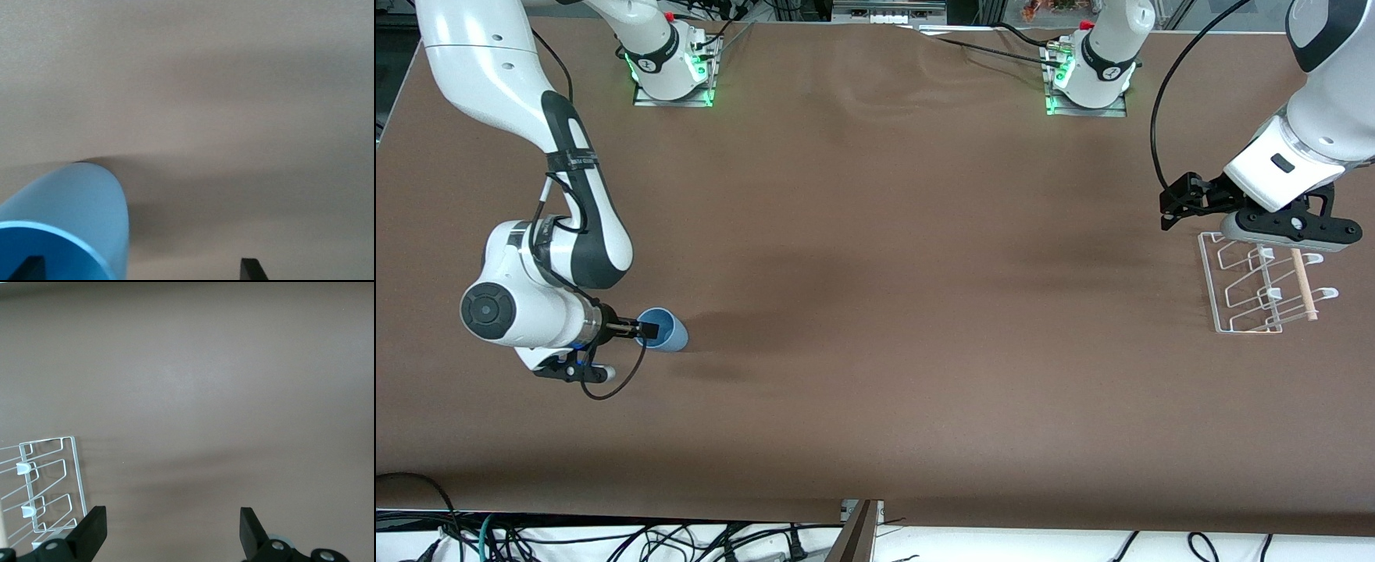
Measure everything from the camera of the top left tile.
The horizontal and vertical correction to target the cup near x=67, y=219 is 3 cm left and 3 cm up.
